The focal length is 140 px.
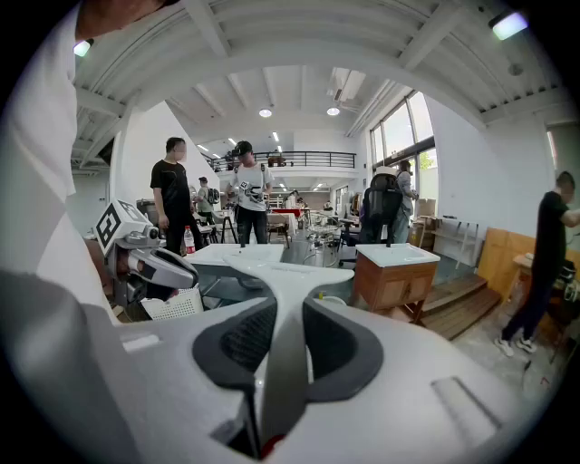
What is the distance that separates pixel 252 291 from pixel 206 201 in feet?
10.26

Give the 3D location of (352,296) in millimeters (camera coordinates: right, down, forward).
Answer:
(588, 644, 1202)

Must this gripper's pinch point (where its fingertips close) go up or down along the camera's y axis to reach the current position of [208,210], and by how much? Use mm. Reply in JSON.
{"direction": "up", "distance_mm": 589}

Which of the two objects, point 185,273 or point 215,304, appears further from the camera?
point 215,304

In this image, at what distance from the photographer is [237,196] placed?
136.2 cm

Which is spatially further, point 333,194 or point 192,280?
point 333,194

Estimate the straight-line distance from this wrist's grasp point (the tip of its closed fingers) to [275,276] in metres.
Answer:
0.02

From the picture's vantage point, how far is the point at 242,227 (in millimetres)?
1391

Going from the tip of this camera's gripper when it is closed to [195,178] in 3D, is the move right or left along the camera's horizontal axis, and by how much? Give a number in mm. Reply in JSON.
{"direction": "left", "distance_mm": 2838}

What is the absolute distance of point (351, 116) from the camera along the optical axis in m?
4.79

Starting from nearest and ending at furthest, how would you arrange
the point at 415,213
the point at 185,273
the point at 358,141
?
the point at 185,273
the point at 415,213
the point at 358,141

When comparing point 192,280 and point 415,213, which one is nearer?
point 192,280

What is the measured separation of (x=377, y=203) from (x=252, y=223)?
133.6 cm

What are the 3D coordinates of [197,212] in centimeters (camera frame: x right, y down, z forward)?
(-248.1, -48.9, 313.3)

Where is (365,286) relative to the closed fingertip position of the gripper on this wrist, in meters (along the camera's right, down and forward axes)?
(0.589, 0.388, 0.855)

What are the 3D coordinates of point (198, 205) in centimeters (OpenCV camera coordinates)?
(-246.6, -68.1, 313.7)

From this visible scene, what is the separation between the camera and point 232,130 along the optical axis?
197.51 inches

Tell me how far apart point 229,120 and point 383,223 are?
22.785ft

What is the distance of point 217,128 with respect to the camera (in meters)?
4.84

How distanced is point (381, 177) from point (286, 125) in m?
5.84

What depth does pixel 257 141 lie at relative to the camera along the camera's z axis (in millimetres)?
5613

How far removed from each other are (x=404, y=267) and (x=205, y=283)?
65.36 inches

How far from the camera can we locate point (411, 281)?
780mm

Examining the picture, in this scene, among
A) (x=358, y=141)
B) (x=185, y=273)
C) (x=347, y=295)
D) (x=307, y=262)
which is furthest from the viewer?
(x=358, y=141)

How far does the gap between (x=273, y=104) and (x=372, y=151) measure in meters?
4.63

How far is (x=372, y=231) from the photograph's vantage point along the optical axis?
4.402ft

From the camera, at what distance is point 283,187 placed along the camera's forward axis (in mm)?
6580
